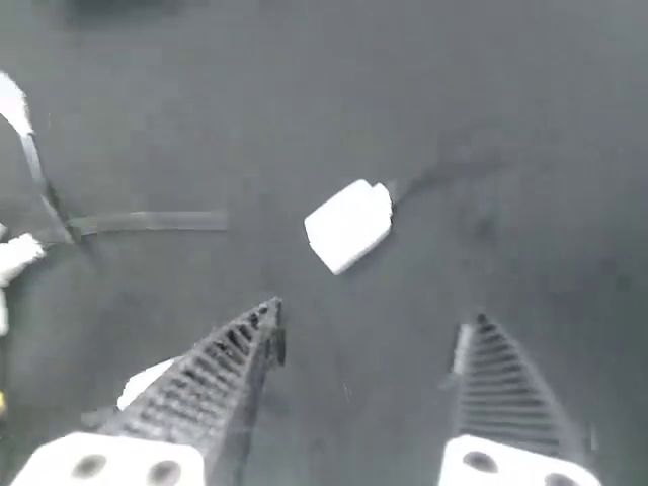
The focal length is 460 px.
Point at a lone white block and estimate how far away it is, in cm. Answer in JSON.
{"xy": [349, 224], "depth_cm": 29.0}
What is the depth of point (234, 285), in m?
0.295
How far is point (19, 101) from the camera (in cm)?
33.9
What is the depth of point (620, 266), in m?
0.275
